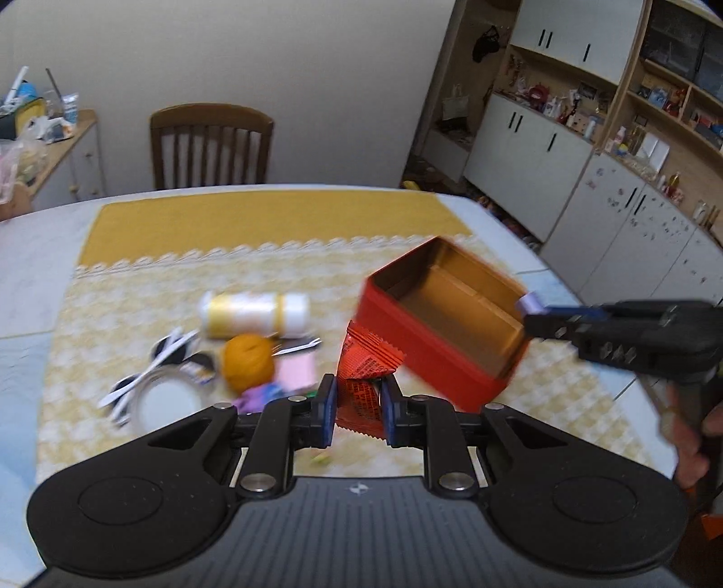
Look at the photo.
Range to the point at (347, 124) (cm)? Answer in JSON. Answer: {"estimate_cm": 119.8}
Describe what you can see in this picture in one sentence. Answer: My black gripper holds a small red packet over a table with a yellow-and-white covering, where an open red box and various small items sit, while another black gripper reaches in from the right and a wooden chair and white cabinets stand in the background.
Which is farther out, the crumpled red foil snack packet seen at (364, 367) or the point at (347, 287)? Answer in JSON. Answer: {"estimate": "point at (347, 287)"}
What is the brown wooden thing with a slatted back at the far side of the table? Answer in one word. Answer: Chair
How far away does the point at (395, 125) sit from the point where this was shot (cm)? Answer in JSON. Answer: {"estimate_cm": 128.0}
